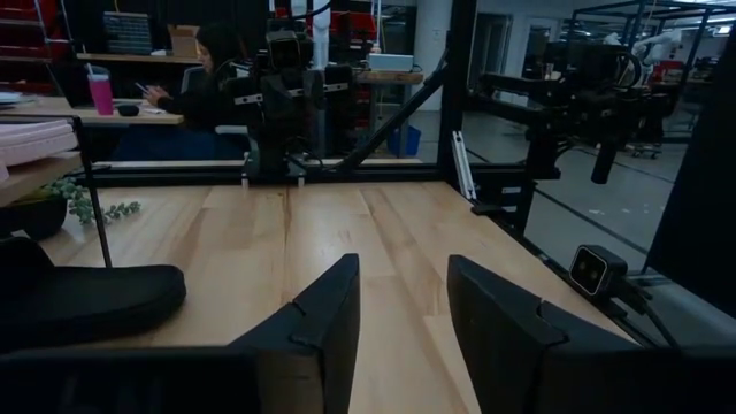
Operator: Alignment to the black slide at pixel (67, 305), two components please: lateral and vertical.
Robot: Move the gripper 290 mm to the left and 142 mm down.
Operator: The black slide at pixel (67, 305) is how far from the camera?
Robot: I'd estimate 339 mm.
